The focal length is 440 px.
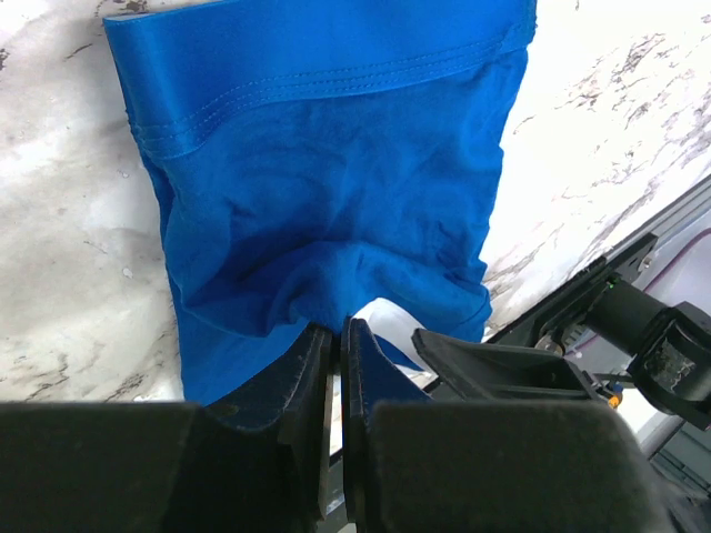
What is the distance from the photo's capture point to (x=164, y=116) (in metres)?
0.10

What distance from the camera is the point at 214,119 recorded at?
118 millimetres

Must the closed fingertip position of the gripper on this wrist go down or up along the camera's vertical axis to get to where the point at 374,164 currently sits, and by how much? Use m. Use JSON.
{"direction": "up", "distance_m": 0.061}

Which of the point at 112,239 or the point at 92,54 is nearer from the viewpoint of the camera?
the point at 92,54

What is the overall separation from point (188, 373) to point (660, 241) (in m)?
0.56

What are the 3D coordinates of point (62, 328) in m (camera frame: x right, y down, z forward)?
(-0.098, 0.019, 0.143)

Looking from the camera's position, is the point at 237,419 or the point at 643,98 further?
the point at 643,98

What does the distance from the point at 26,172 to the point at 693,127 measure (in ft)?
1.58

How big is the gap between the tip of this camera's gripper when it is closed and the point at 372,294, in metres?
0.06

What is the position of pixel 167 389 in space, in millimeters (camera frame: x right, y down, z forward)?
(-83, 50, 186)

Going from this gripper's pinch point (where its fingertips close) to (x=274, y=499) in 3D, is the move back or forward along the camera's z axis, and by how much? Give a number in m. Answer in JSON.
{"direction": "back", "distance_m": 0.081}

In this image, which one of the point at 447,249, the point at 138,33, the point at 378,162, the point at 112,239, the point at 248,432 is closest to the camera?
the point at 248,432

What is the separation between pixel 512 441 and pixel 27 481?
34 mm

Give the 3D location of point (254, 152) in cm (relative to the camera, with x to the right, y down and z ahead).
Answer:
(-3.4, -3.9, 14.2)

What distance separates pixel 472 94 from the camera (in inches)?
6.76

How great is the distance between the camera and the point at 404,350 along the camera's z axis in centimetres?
23.3

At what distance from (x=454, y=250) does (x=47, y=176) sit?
17.5 cm

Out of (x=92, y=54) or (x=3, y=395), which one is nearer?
(x=92, y=54)

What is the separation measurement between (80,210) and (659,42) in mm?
328

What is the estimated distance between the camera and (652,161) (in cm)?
37.0

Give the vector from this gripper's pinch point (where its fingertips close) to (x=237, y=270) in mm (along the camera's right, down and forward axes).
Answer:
(-39, -19, 15)

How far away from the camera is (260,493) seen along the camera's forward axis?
6.0 cm

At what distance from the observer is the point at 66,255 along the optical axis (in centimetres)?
13.1

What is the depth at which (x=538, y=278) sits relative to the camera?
0.36 meters

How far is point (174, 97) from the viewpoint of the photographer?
0.10m

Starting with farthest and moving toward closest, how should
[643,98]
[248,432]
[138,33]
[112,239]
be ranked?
[643,98] > [112,239] > [138,33] > [248,432]

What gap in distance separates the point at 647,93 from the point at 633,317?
219 mm
